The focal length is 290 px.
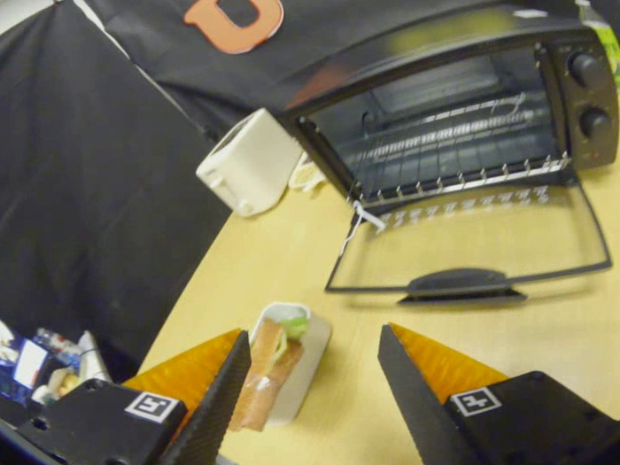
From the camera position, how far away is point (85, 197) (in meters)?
0.66

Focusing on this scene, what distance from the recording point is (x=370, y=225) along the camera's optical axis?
372mm

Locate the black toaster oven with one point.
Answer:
[450,115]

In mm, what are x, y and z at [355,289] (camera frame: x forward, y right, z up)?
(280, 46, -66)

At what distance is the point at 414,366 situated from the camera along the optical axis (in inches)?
3.70

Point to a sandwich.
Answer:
(270,372)

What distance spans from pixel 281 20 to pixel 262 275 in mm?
722

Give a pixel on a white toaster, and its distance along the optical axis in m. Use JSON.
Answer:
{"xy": [251, 163], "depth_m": 0.485}

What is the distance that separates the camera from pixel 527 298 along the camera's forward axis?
187mm

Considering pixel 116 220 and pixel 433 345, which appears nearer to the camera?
pixel 433 345

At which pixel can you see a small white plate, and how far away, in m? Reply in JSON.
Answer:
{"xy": [307, 362], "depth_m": 0.252}

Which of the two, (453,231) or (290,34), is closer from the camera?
(453,231)

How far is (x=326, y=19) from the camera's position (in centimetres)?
51.8

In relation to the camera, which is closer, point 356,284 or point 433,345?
point 433,345

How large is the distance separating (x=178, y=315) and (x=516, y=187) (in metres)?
0.58

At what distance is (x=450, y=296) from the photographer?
235mm

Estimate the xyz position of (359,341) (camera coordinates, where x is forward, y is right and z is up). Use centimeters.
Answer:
(26.4, 4.8, -12.6)

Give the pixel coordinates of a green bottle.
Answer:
[604, 40]

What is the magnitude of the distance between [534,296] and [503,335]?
0.05 metres

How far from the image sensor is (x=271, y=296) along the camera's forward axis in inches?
15.30

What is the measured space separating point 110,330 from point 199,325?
1.839 feet

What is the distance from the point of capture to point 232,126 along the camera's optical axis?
2.814 ft
